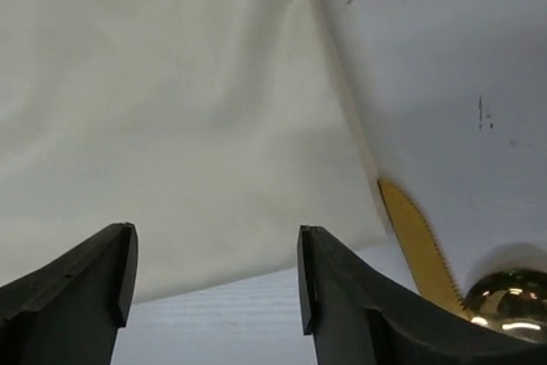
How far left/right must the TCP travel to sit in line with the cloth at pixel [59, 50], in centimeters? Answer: Left: 8.3 centimeters.
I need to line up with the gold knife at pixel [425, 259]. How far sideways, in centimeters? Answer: Right: 9.2 centimeters.
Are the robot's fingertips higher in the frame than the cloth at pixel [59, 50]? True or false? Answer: False.
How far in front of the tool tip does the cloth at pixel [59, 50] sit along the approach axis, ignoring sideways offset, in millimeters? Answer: 130 millimeters.
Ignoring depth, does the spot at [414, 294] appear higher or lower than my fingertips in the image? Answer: Lower.
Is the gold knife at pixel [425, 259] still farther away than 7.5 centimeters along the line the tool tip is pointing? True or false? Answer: False.
